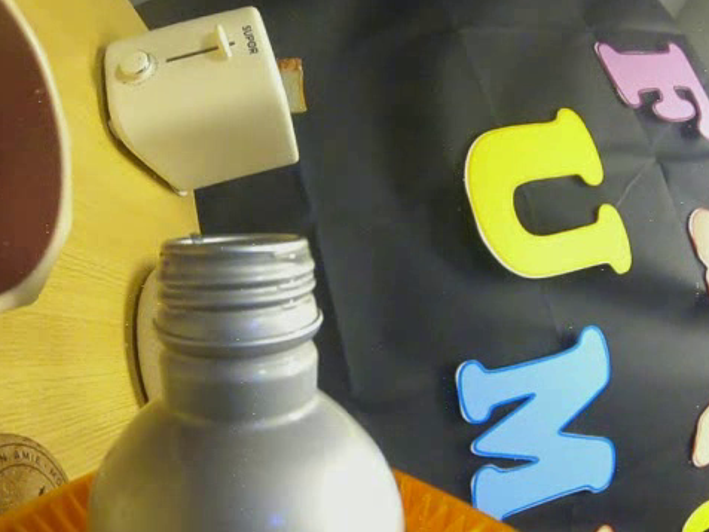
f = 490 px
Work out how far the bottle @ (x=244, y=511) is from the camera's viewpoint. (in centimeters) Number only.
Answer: 7.2
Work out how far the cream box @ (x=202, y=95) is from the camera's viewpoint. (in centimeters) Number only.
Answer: 39.7
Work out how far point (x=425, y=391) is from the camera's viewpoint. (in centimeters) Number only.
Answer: 68.6
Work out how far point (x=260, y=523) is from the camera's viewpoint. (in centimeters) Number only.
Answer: 7.2
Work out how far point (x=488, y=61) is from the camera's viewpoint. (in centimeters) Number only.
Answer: 81.2
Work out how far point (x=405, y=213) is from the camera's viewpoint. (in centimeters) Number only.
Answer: 73.4
